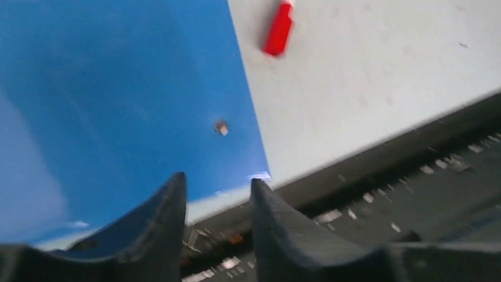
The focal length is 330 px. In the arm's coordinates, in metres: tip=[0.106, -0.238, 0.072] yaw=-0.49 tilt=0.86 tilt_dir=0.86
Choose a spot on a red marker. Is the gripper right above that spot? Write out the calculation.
Red marker: pixel (282, 21)
Going straight down, the gripper lands at: (197, 173)
Offset right in the image: about 0.056 m
Offset up in the image: about 0.095 m
Image right, in the arm's axes = (cos(yaw), sin(yaw)) = (cos(-0.49), sin(-0.49)) = (0.882, -0.471)
Image up, in the arm's axes = (-sin(yaw), cos(yaw)) = (0.471, 0.882)
Move = offset right * image right + offset up * image up = 0.056 * (0.882, -0.471) + 0.095 * (0.471, 0.882) = (0.094, 0.057) m
Goal = tip + move = (0.106, -0.238) + (0.094, 0.057) = (0.200, -0.181) m
Length of the move = sqrt(0.094^2 + 0.057^2) = 0.110 m
Lined up (within 0.02 m)? 0.110 >= 0.02, so no
